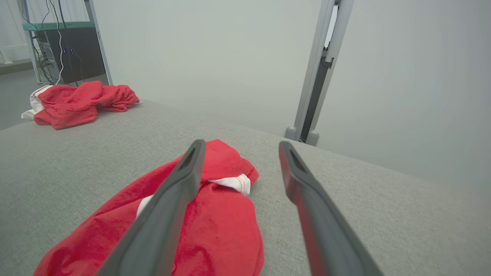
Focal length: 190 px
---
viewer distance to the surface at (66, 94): 43.3 cm.
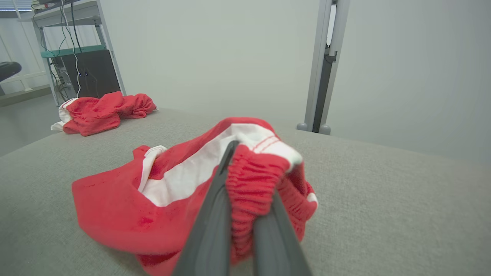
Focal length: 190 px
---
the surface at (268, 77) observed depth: 70.1 cm.
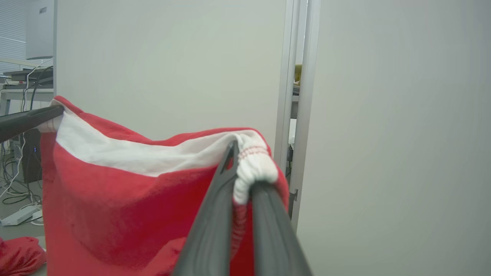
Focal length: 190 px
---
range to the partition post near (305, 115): 50.6 cm.
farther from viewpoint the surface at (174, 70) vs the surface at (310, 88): The surface at (174, 70).
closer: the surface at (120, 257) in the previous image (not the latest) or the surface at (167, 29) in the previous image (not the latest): The surface at (120, 257) in the previous image (not the latest).
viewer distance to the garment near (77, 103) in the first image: 39.8 cm.
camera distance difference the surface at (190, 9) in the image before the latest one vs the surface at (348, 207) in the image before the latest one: 49.1 cm.
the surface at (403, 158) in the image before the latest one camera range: 31.3 cm.
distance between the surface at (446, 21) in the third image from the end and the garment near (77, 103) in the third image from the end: 88.9 cm.
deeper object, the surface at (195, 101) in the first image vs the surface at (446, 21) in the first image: The surface at (195, 101) in the first image.
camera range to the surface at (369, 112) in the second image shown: 62.3 cm.
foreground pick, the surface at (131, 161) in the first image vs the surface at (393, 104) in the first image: The surface at (131, 161) in the first image.
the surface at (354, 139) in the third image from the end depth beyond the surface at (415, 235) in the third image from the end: 43.1 cm.
